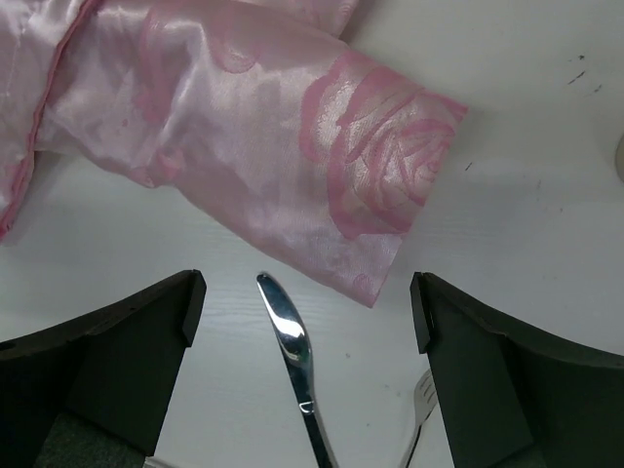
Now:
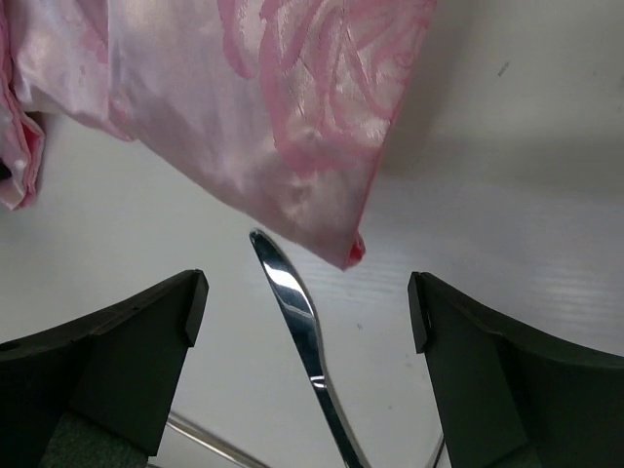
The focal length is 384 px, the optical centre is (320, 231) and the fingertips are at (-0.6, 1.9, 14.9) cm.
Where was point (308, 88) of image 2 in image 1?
[363, 175]
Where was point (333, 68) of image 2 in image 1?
[384, 165]
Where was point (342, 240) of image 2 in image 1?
[374, 285]
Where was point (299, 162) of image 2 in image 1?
[348, 227]
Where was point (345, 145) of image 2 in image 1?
[387, 219]
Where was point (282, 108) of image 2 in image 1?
[340, 187]
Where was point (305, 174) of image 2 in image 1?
[351, 237]
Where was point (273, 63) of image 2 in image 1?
[340, 156]
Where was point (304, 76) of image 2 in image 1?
[361, 167]
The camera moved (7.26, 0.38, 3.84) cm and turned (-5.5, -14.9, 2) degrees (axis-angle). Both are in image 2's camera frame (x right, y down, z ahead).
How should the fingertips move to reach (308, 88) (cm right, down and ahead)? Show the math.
Same point in image 1: (363, 175)
Lens distortion: small
With the camera's turn undone = (363, 175) rotated by (5.5, 14.9, -2) degrees = (469, 128)
Parallax in x = 469 - 308 = 161 px
Pixels from centre = 469 - 320 = 149 px
Depth = (focal length * move right - pixels from centre * move ahead) / parallax = (384 * 7.26 - 149 * 3.84) / 161 = (2787.84 - 572.16) / 161 = 2215.68 / 161 = 13.8 cm
Right of the camera = (x - centre x) * depth / focal length = (308 - 320) * 13.8 / 384 = -0.4 cm
Down from the camera = (y - centre y) * depth / focal length = (88 - 231) * 13.8 / 384 = -5.1 cm
Offset = (right, down, depth) - fingertips = (-0.4, -5.1, 13.8) - (-0.6, 1.9, 14.9) = (0.2, -7.0, -1.1) cm
Between the fingers? no
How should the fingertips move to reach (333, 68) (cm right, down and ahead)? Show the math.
Same point in image 1: (384, 165)
Lens distortion: small
With the camera's turn undone = (384, 165) rotated by (5.5, 14.9, -2) degrees = (493, 115)
Parallax in x = 493 - 333 = 160 px
Pixels from centre = 493 - 320 = 173 px
Depth = (focal length * move right - pixels from centre * move ahead) / parallax = (384 * 7.26 - 173 * 3.84) / 160 = (2787.84 - 664.32) / 160 = 2123.52 / 160 = 13.3 cm
Right of the camera = (x - centre x) * depth / focal length = (333 - 320) * 13.3 / 384 = 0.5 cm
Down from the camera = (y - centre y) * depth / focal length = (68 - 231) * 13.3 / 384 = -5.6 cm
Offset = (right, down, depth) - fingertips = (0.5, -5.6, 13.3) - (-0.6, 1.9, 14.9) = (1.1, -7.5, -1.6) cm
Between the fingers? no
